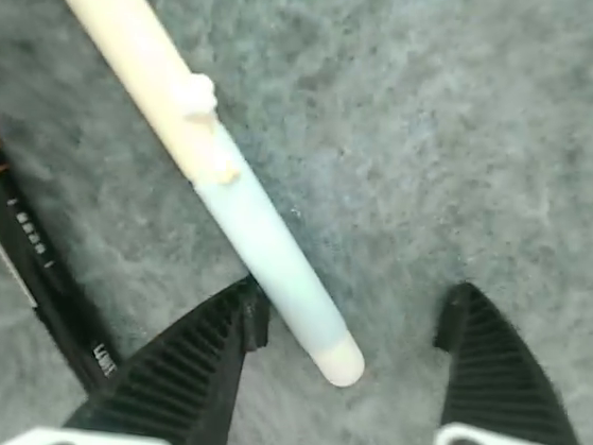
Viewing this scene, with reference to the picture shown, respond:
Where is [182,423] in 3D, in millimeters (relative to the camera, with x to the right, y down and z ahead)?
(-19, 34, 82)

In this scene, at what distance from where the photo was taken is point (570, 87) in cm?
9.9

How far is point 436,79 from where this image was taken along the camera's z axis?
9.8 cm

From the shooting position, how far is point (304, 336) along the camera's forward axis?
0.381ft

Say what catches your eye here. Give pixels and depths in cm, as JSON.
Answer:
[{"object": "black pen", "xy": [48, 287], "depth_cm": 10.6}, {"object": "pale pen", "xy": [221, 184], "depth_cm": 9.9}]

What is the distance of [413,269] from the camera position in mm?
116

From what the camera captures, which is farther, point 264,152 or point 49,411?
point 49,411

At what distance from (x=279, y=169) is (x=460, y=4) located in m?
0.049

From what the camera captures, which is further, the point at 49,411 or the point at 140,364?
the point at 49,411

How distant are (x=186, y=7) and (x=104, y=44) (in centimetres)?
1.7

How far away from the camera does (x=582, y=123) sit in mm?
102

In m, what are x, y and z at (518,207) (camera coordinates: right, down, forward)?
(0.051, -0.003, 0.110)

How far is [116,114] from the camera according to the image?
0.100 metres

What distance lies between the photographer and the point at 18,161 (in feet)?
0.342

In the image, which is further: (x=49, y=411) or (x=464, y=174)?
(x=49, y=411)

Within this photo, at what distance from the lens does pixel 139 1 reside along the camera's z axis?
88mm

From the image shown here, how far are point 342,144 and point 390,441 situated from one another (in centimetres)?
8.9

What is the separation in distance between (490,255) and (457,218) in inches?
0.53
